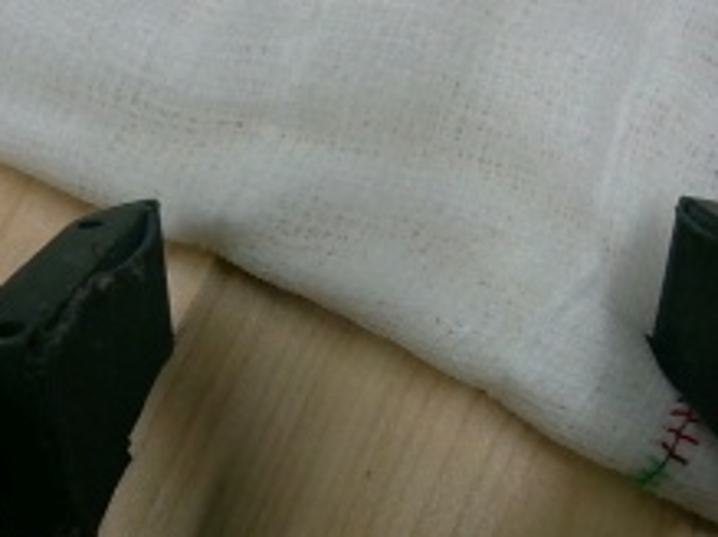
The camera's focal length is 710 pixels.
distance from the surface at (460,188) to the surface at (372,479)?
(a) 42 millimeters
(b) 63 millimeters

(a)

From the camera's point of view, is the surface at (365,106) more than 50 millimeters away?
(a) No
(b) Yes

(b)

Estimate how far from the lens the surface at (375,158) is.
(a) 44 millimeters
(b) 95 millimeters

(b)

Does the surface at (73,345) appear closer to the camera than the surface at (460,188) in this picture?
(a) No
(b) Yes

(b)

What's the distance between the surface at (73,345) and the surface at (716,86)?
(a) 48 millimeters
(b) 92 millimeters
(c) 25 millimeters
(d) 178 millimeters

(b)

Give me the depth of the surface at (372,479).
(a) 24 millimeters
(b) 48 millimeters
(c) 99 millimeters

(c)

